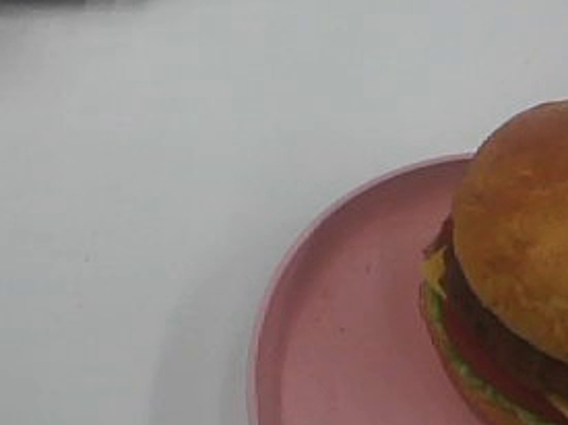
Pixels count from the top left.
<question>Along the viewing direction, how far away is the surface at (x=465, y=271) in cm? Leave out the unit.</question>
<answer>32.9</answer>
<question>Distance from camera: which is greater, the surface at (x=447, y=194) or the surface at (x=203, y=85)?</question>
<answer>surface at (x=203, y=85)</answer>
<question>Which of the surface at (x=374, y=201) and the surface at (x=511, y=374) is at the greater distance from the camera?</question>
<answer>surface at (x=374, y=201)</answer>
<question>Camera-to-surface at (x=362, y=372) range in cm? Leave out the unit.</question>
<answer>37.1</answer>
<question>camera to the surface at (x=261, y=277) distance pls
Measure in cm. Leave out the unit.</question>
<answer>40.7</answer>
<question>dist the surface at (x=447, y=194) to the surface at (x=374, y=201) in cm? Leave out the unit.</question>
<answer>2.9</answer>
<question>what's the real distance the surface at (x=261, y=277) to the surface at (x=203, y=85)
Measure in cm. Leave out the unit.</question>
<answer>11.1</answer>
